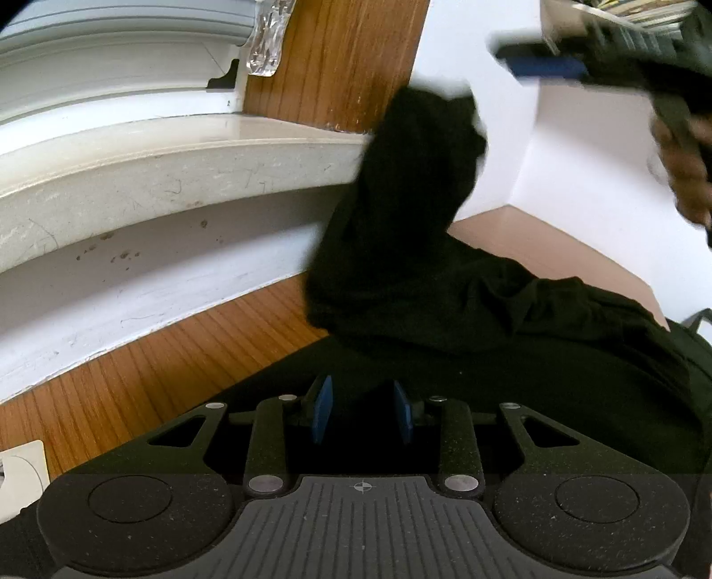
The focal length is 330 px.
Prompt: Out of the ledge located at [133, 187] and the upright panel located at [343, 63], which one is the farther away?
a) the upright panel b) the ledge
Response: a

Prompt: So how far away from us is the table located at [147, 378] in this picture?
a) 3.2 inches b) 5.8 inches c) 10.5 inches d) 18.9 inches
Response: b

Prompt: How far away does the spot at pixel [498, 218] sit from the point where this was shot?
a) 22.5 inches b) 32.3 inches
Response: a

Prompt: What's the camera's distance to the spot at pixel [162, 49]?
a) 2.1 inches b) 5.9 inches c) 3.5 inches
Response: b

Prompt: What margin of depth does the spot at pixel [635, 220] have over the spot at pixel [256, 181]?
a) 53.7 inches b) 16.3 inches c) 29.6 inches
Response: b

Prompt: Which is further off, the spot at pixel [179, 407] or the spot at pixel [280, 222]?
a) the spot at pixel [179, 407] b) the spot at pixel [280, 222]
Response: b

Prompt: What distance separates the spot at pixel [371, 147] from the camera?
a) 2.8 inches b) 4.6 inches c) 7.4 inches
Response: c

